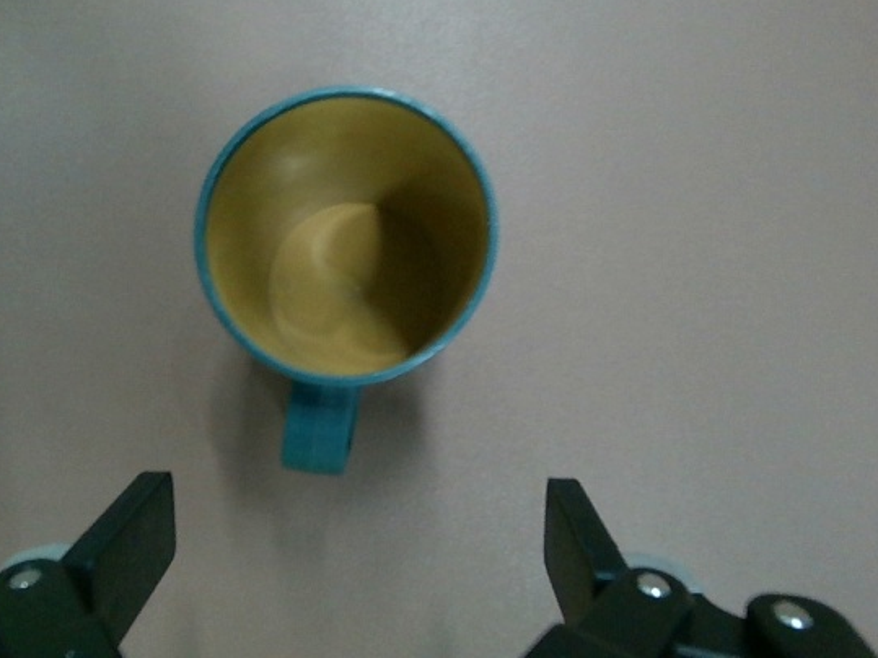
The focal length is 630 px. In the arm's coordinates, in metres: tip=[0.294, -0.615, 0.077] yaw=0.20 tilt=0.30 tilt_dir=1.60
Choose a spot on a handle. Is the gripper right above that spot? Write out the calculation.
Handle: at (321, 412)
Spot straight below the gripper: (365, 477)
Error right in the image ≈ -0.011 m
Error up in the image ≈ 0.026 m
Image right, in the arm's axes = (cos(yaw), sin(yaw)) = (cos(0.20), sin(0.20)) = (0.980, 0.199)
Image up, in the arm's axes = (-sin(yaw), cos(yaw)) = (-0.199, 0.980)
Move = error right × image right + error up × image up = -0.011 × (0.980, 0.199) + 0.026 × (-0.199, 0.980) = (-0.016, 0.023) m
New position = tip + move = (0.294, -0.615) + (-0.016, 0.023) = (0.278, -0.592) m
Length of the move = √((-0.016)² + 0.023²) = 0.028 m
Lined up (within 0.02 m)? 0.028 ≥ 0.02, so no
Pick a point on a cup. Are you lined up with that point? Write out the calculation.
Cup: at (347, 225)
Spot straight below the gripper: (365, 477)
Error right in the image ≈ -0.007 m
Error up in the image ≈ 0.101 m
Image right, in the arm's axes = (cos(yaw), sin(yaw)) = (cos(0.20), sin(0.20)) = (0.980, 0.199)
Image up, in the arm's axes = (-sin(yaw), cos(yaw)) = (-0.199, 0.980)
Move = error right × image right + error up × image up = -0.007 × (0.980, 0.199) + 0.101 × (-0.199, 0.980) = (-0.027, 0.098) m
New position = tip + move = (0.294, -0.615) + (-0.027, 0.098) = (0.267, -0.517) m
Length of the move = √((-0.027)² + 0.098²) = 0.102 m
Lined up (within 0.02 m)? 0.102 ≥ 0.02, so no
